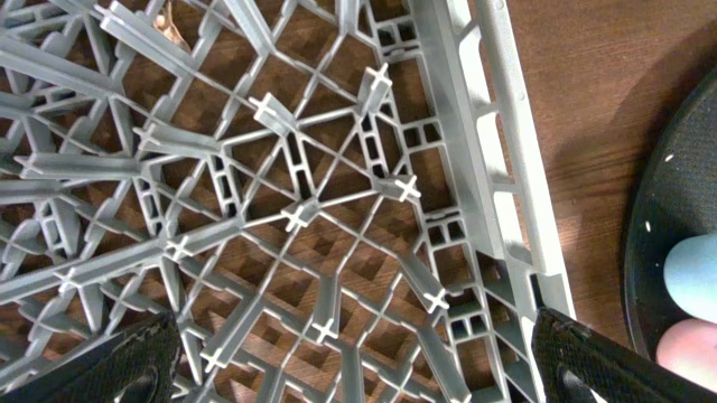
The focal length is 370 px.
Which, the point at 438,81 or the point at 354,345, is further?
the point at 354,345

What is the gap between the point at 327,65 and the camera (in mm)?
248

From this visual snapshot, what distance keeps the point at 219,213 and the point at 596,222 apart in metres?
0.271

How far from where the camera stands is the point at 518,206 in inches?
8.18

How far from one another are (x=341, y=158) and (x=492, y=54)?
11.0 cm

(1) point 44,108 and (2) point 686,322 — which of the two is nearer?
(1) point 44,108

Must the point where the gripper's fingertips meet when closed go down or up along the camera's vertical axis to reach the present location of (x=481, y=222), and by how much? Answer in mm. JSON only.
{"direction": "up", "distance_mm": 22}

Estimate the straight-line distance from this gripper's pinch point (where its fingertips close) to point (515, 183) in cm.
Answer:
11.0

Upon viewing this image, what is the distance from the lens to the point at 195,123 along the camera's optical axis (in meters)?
0.250

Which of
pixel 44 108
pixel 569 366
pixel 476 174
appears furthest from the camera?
pixel 44 108

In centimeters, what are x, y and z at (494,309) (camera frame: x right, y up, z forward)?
(9.7, -7.7, 26.0)

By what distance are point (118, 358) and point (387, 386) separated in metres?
0.219

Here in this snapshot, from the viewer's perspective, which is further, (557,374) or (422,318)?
(422,318)

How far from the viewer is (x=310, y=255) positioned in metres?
0.259

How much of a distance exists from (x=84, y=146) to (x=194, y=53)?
0.091 metres

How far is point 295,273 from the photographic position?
0.852ft

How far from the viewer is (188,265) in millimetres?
237

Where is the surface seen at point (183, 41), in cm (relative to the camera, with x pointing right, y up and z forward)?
(-11.9, 10.8, 24.3)

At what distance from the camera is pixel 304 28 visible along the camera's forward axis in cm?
24.5

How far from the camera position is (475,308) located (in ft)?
0.823

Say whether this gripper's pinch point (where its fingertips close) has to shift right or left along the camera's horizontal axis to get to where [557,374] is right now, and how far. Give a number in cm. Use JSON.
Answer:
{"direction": "right", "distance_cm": 4.7}

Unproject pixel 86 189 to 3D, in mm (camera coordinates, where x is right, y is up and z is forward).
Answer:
(-185, 9, 244)

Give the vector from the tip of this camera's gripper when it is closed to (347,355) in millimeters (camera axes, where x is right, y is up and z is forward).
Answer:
(-7, -67, 144)

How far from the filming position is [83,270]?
0.555ft

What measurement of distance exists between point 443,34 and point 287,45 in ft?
0.350

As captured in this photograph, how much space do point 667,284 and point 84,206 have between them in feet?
1.332

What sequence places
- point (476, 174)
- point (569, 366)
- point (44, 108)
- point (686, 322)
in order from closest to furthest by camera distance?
point (569, 366) < point (476, 174) < point (44, 108) < point (686, 322)
